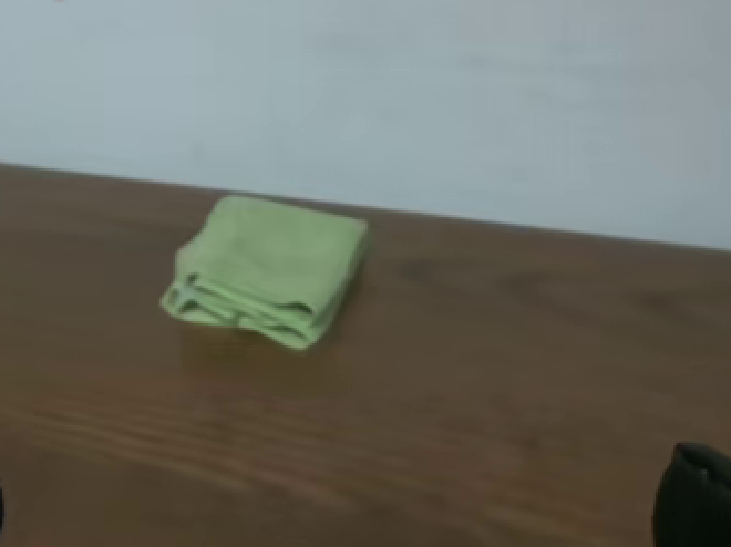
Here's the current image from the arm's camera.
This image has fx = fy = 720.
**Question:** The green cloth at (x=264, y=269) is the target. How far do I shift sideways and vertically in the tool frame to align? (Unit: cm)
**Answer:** Go 4 centimeters left and 20 centimeters down.

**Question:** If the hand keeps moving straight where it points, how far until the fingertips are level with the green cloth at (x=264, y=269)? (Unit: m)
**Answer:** About 0.40 meters along the axis.

